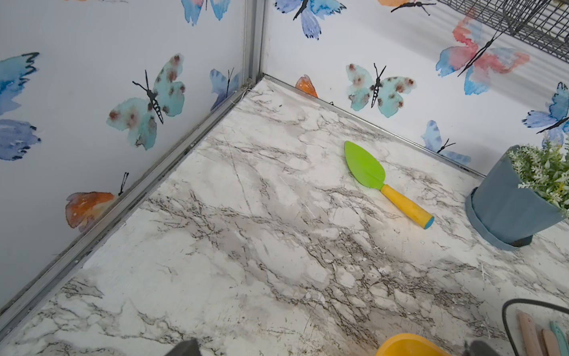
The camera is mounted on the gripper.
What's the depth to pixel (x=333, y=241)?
About 38.5 cm
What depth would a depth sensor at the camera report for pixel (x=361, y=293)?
About 34.1 cm
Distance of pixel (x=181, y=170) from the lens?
About 42.6 cm
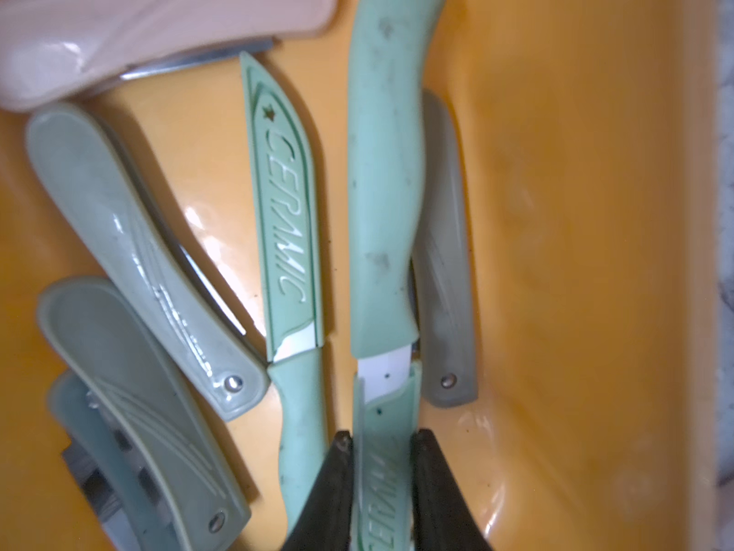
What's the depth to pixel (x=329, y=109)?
About 9.4 cm
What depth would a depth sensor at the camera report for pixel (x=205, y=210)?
About 9.9 cm
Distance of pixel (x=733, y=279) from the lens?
About 11.7 cm
